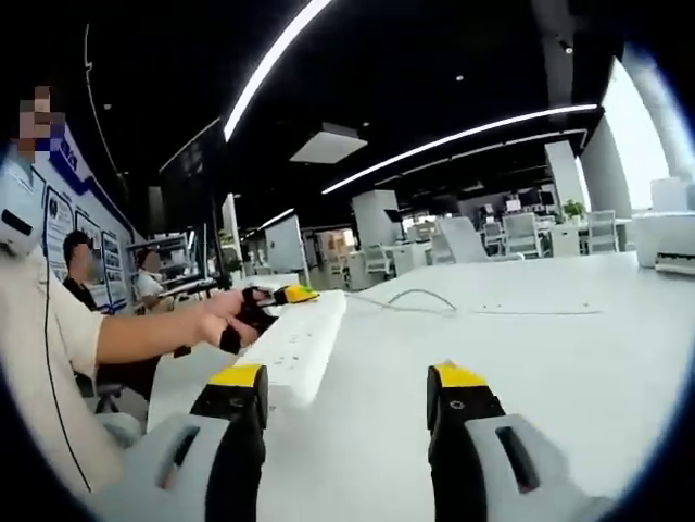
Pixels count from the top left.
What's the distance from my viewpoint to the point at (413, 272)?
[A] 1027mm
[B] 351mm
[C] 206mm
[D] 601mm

A

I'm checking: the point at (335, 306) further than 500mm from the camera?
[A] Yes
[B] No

B

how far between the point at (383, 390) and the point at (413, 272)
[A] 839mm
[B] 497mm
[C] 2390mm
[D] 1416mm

A

